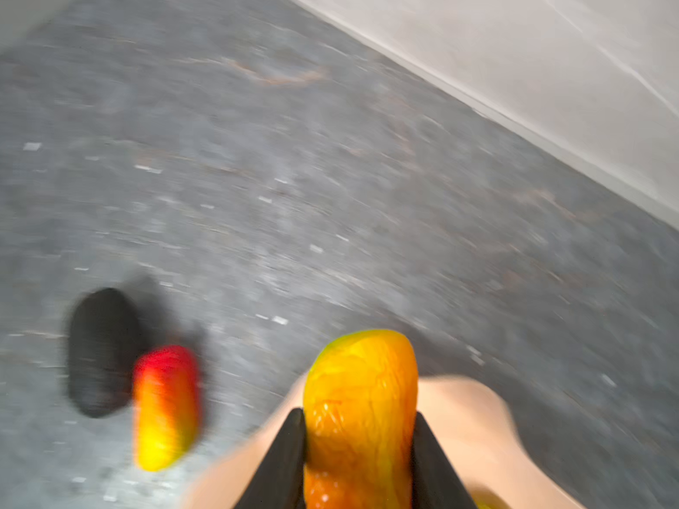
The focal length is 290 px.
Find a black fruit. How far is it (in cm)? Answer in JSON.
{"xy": [109, 338], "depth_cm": 22.3}
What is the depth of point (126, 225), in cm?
28.1
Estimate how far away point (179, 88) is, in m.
0.328
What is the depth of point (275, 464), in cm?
6.9
